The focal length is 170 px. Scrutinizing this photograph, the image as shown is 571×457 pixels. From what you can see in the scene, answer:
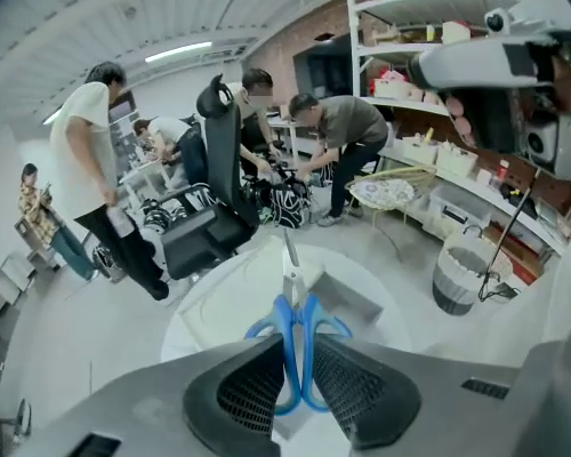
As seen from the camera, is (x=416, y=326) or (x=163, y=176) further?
(x=163, y=176)

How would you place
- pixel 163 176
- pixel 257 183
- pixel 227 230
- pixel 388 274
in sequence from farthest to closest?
pixel 163 176
pixel 257 183
pixel 388 274
pixel 227 230

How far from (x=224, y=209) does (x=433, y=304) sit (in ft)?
4.728

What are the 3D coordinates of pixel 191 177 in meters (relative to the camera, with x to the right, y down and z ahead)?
(-1.067, -0.595, 1.834)

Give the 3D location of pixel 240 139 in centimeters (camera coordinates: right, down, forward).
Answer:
(-17.7, -35.0, 64.4)

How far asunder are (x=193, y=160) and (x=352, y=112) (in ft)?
5.221

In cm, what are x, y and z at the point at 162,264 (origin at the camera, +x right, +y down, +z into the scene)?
(-109.7, 29.4, 134.2)

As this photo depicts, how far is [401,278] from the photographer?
991mm

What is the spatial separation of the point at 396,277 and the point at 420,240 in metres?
0.490

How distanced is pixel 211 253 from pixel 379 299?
2.214ft

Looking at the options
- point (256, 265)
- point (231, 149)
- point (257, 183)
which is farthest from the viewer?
point (257, 183)

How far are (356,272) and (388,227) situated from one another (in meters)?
1.290

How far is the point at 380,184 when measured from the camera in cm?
107.9

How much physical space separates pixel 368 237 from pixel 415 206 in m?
0.492

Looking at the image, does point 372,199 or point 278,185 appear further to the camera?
point 278,185

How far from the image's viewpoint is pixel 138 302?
3.686ft

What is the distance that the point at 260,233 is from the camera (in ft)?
5.100

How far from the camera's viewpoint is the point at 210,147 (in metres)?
0.890

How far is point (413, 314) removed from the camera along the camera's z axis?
2.572 feet

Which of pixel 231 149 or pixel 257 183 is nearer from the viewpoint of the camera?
pixel 231 149

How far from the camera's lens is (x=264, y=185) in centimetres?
151.1

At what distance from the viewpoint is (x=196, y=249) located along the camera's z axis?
0.762m

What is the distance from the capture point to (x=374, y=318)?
0.829ft
